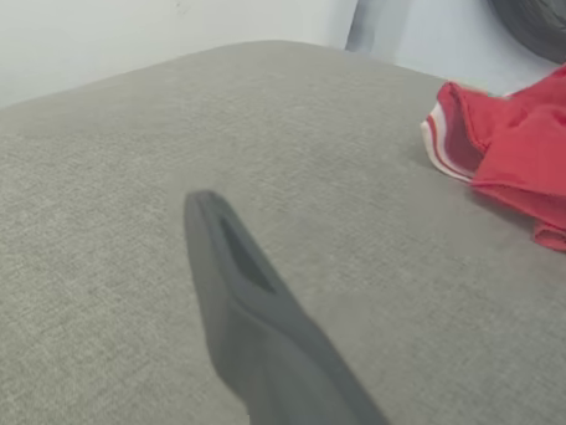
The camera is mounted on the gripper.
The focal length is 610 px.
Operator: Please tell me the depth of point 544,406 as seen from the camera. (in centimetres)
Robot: The depth is 24.8 centimetres.
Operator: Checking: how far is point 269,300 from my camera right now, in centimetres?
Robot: Approximately 8.4 centimetres.
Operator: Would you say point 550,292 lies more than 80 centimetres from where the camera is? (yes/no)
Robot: No
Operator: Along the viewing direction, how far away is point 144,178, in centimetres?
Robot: Depth: 31.6 centimetres.
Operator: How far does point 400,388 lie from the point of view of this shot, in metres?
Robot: 0.233 metres from the camera.
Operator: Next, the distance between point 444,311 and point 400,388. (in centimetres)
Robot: About 5.4 centimetres apart.
